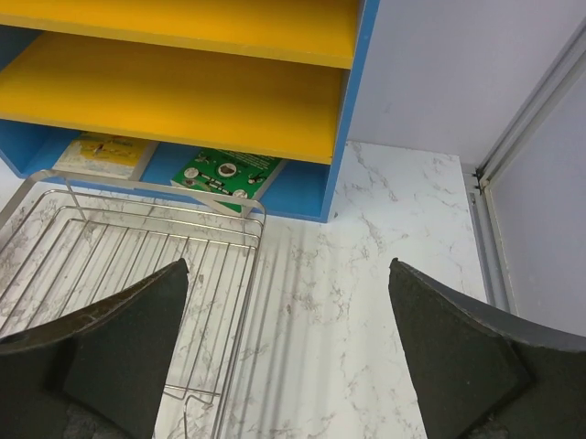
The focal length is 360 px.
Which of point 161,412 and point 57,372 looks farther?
point 161,412

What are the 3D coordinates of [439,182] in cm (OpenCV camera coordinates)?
(25.9, -6.6, 62.5)

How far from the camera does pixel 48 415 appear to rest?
65 millimetres

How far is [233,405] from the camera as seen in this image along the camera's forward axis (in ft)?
1.349

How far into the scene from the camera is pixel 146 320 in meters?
0.107

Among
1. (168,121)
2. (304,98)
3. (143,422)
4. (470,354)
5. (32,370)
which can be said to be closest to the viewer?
(32,370)

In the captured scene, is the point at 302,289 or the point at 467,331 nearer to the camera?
the point at 467,331

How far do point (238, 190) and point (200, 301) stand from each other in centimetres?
17.3

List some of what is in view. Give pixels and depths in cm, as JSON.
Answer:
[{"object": "yellow booklet", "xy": [105, 154], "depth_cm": 57.0}]

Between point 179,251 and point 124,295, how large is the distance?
43.2 cm

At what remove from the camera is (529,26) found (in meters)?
0.471

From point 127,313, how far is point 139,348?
0.014 metres

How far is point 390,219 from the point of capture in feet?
1.881

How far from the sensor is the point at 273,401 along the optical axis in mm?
415

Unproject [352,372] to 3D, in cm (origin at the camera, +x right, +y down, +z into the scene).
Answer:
(7.5, 18.7, 43.8)

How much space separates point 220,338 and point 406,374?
237mm

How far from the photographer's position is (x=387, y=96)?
1.932ft

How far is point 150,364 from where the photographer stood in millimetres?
110
